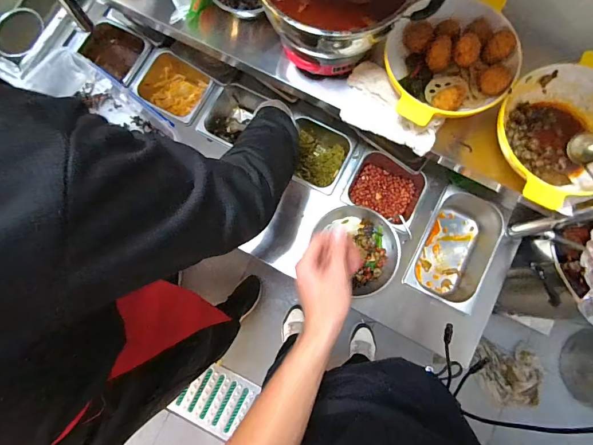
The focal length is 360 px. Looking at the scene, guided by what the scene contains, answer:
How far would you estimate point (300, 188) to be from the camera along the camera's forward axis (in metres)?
0.85

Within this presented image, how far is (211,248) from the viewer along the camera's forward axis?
381 millimetres

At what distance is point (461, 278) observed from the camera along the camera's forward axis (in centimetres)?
86.9

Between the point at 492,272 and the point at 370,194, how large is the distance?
1.042ft

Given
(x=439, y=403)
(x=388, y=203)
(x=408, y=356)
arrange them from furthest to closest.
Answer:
1. (x=408, y=356)
2. (x=388, y=203)
3. (x=439, y=403)

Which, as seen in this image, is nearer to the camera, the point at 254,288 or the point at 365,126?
the point at 365,126

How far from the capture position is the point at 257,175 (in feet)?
1.45

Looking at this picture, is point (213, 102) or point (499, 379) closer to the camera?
point (213, 102)

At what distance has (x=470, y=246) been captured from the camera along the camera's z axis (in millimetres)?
877

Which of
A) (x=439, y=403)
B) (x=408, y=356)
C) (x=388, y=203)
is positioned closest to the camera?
(x=439, y=403)

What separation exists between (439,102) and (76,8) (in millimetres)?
863

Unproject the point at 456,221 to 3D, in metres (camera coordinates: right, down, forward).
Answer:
(0.398, -0.002, 0.902)

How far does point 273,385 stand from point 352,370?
0.18 m

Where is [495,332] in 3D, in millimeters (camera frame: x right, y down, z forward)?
(797, 442, 1452)

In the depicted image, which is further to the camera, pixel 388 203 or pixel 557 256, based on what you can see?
pixel 388 203

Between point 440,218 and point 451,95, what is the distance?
15.95 inches

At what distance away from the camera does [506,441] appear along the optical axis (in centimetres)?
138.9

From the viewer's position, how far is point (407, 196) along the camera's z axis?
2.872 feet

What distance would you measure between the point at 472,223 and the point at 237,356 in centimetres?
107.0

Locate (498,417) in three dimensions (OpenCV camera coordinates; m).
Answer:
(0.764, 0.737, 1.373)

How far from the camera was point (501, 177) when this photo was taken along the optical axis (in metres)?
0.63

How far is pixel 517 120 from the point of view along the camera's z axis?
1.984 ft

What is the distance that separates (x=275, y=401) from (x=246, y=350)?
1141mm
